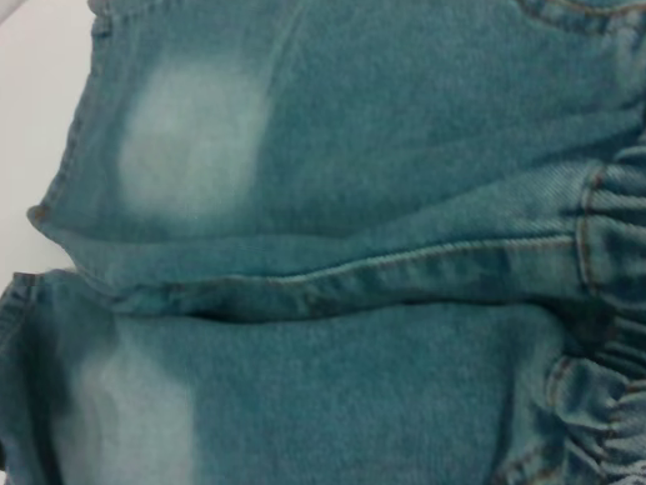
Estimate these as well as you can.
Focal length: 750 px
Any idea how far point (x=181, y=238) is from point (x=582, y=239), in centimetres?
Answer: 26cm
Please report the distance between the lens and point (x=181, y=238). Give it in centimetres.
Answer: 44cm
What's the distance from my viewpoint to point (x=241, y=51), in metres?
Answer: 0.43m
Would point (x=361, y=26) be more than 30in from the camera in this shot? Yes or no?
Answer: no
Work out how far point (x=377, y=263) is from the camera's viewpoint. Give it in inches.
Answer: 11in
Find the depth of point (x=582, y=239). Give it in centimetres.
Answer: 22cm
